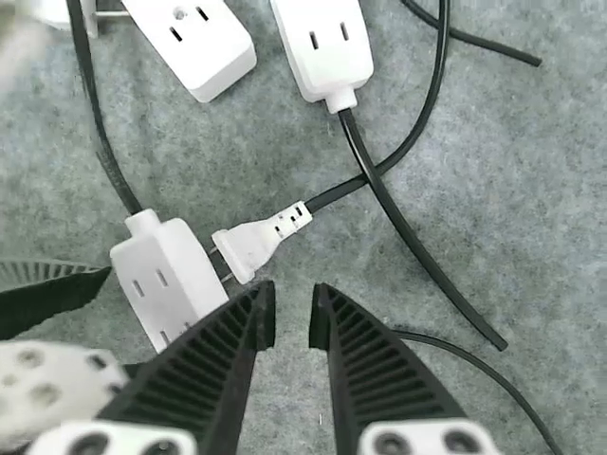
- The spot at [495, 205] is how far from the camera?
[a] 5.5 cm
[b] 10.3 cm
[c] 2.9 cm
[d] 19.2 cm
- [d]
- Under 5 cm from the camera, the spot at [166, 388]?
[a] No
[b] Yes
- [a]
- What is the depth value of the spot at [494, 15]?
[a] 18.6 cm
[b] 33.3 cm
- [a]
